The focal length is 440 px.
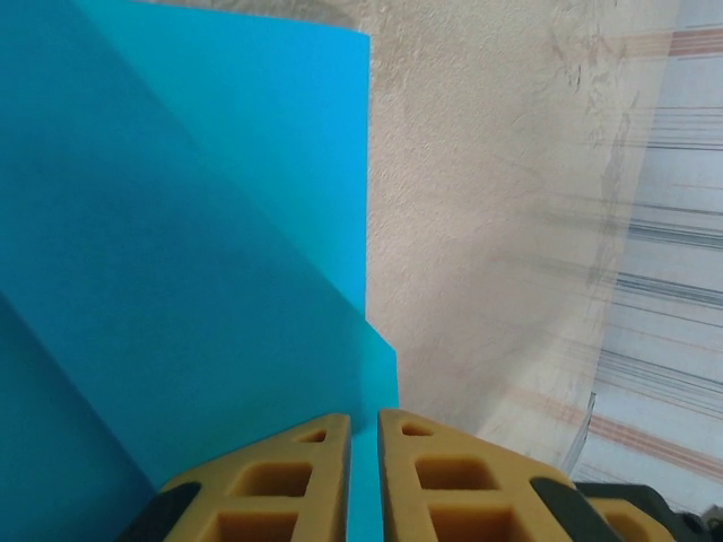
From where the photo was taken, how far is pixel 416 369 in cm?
13.9

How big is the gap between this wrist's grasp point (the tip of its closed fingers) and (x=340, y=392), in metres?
0.009

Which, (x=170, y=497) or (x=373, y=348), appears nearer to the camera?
(x=170, y=497)

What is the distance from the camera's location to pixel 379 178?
0.10m

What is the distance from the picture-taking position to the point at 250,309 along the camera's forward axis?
0.08 metres

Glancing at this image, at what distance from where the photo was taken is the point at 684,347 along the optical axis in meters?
0.57

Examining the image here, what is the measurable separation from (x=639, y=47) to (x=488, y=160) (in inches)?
11.23

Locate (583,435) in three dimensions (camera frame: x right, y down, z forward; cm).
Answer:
(33.4, 24.7, 64.4)

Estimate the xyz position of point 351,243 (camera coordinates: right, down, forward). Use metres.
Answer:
(-0.001, -0.005, 0.093)

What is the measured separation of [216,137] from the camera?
6.6cm

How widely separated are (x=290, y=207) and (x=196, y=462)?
0.151 ft

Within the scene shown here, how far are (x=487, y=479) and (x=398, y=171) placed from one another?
69 millimetres

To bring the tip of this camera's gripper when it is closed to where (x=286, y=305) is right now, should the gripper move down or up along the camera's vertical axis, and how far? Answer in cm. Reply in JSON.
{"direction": "up", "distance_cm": 2.7}

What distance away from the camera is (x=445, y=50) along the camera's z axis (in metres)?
0.11

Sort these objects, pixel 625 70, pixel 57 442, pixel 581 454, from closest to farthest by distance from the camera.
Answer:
pixel 57 442 → pixel 625 70 → pixel 581 454

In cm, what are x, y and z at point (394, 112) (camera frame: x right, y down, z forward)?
(0.9, -3.6, 10.0)

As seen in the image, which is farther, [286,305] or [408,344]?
[408,344]

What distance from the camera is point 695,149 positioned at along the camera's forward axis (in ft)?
1.69

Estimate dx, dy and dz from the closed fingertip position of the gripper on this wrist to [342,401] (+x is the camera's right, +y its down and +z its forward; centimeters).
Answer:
(-0.4, -0.5, 0.2)

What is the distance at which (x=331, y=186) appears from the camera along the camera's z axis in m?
0.09

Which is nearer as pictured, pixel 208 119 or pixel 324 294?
pixel 208 119

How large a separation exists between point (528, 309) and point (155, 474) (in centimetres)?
20.5

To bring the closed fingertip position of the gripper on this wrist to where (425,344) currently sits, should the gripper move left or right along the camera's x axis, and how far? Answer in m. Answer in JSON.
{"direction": "right", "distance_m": 0.021}

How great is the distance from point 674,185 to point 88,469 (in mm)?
651

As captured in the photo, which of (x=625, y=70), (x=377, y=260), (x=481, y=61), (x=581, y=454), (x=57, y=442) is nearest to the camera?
(x=57, y=442)

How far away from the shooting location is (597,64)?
240 mm
